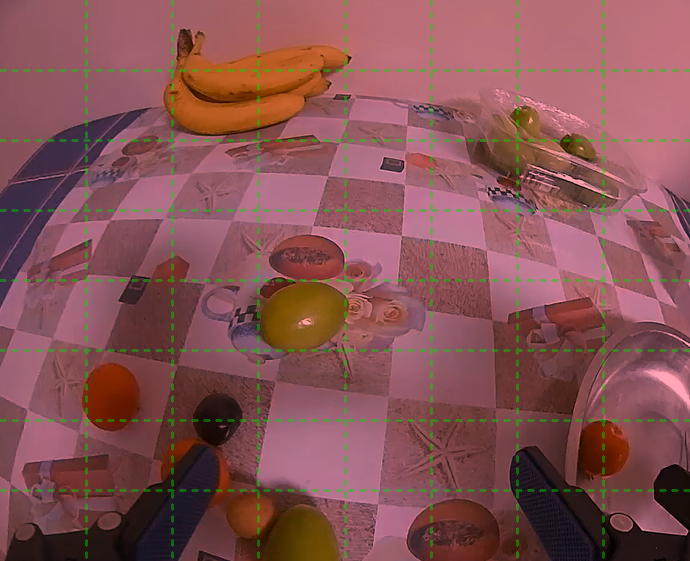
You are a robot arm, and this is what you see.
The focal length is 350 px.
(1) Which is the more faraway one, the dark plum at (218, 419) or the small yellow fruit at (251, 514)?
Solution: the dark plum
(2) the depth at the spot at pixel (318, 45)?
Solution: 355 mm
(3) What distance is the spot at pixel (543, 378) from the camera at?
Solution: 193 mm
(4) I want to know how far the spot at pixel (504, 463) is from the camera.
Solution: 163 mm
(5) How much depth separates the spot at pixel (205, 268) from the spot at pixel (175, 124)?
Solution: 142 mm
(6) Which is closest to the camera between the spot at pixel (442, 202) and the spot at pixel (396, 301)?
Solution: the spot at pixel (396, 301)
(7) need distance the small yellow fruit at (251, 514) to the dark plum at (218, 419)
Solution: 51 mm
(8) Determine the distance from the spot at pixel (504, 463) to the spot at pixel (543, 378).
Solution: 64 mm
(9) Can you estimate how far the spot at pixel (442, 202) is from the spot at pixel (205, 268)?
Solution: 194 mm
